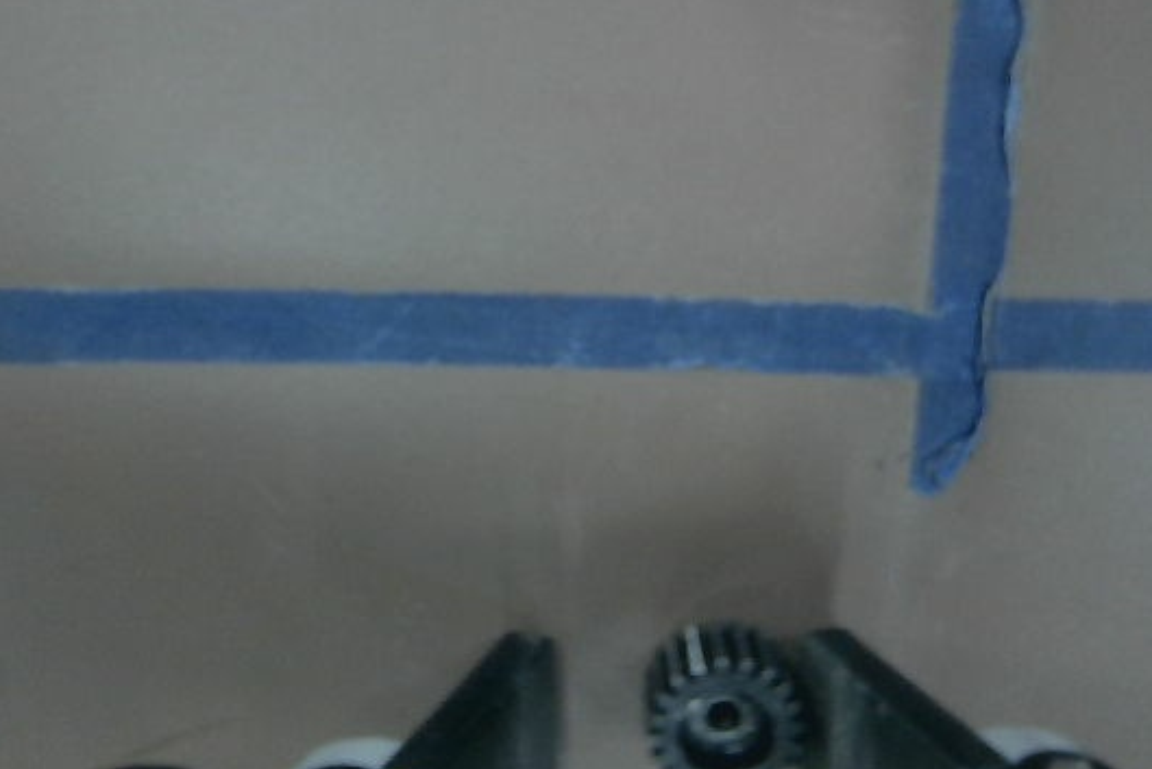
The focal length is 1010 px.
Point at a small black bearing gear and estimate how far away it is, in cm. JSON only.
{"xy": [724, 706], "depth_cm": 14.1}
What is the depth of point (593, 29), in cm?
12.9
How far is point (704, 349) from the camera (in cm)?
13.7
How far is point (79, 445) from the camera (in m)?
0.138
